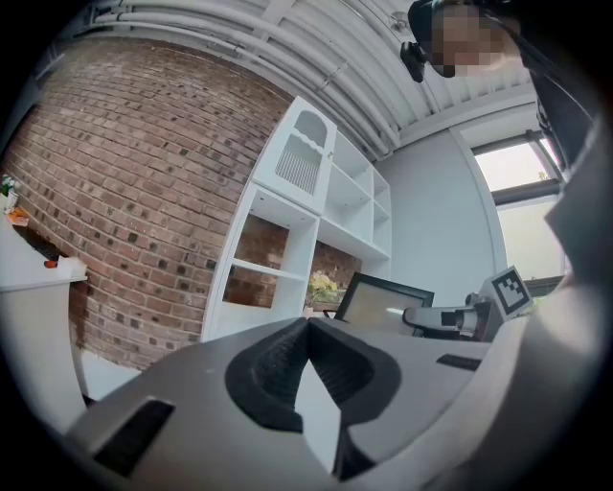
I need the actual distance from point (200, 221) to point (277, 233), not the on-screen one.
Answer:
383 mm
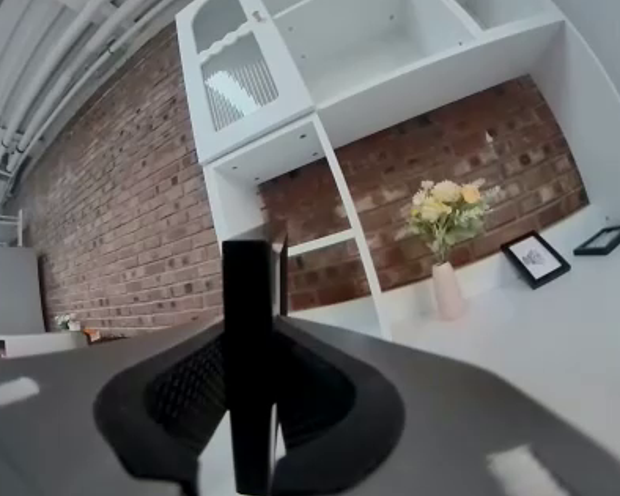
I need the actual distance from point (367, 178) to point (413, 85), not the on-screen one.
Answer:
303 mm
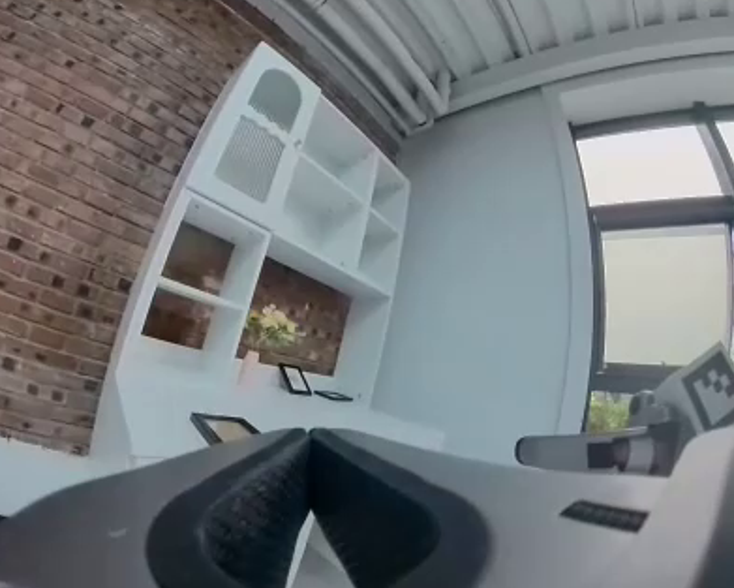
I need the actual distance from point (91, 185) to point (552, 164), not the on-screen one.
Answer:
2028 mm
